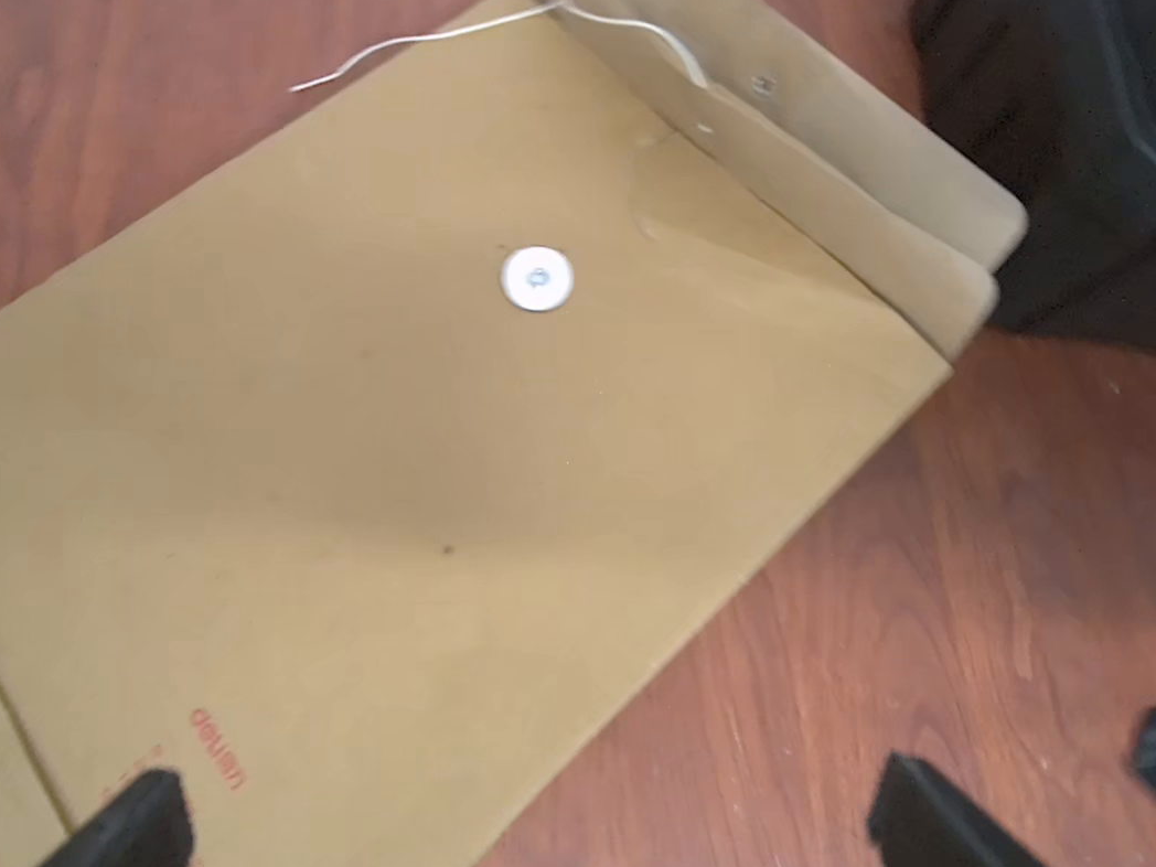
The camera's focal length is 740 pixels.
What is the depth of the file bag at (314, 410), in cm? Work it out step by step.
Real size ≈ 25.0 cm
Opposite edges: (125, 230), (624, 705)
Size in pixels = √((624 − 125)² + (705 − 230)²) = 689 px
Depth = focal length × real size ÷ size in pixels = 740 × 25.0 ÷ 689 = 26.9 cm
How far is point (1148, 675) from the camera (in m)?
0.282
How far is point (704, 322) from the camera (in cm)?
28.1
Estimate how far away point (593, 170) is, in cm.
30.8
